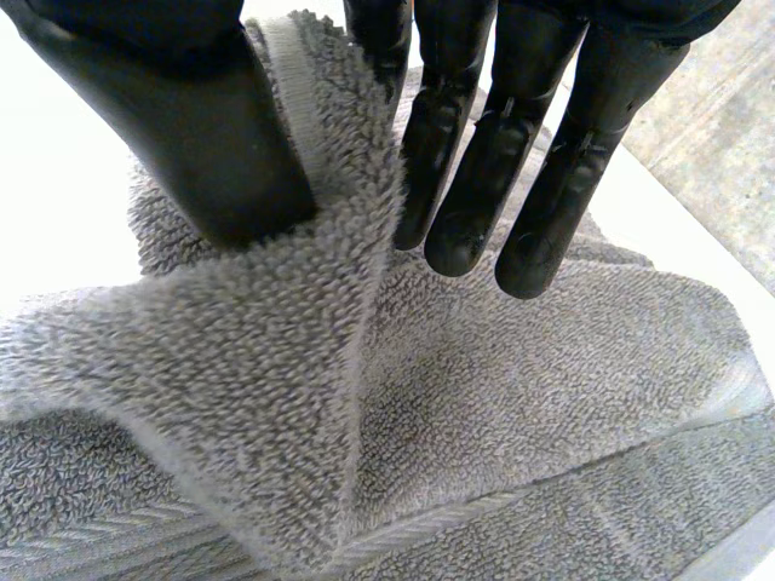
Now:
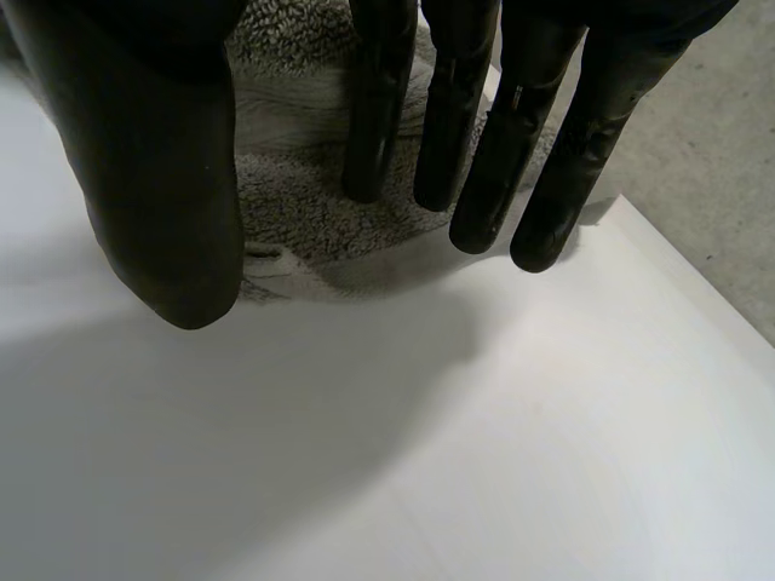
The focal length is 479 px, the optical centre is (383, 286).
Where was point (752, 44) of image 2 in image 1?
out of view
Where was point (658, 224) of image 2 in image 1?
out of view
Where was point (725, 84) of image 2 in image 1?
out of view
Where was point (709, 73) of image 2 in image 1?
out of view
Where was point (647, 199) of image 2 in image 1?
out of view
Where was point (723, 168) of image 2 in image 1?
out of view
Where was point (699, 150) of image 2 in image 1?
out of view
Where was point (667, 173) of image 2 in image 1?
out of view
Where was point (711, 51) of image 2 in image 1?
out of view
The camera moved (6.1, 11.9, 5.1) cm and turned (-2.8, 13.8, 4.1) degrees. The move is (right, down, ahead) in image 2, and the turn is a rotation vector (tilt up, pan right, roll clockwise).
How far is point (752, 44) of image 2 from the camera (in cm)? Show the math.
In image 1: out of view, so can't triangulate
Estimated depth ≈ 46.6 cm
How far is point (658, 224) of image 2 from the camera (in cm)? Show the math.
In image 1: out of view, so can't triangulate
Estimated depth ≈ 54.4 cm
